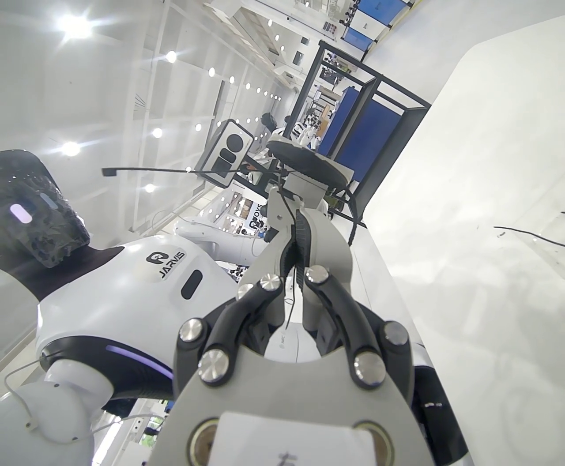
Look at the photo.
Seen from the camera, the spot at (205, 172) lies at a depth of 0.22 meters.
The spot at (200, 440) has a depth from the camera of 0.05 meters.
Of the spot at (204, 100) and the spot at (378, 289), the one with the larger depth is the spot at (204, 100).
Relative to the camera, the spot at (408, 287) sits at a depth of 0.42 meters.
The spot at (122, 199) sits 4.26 meters from the camera.
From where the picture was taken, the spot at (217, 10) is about 4.04 meters away.
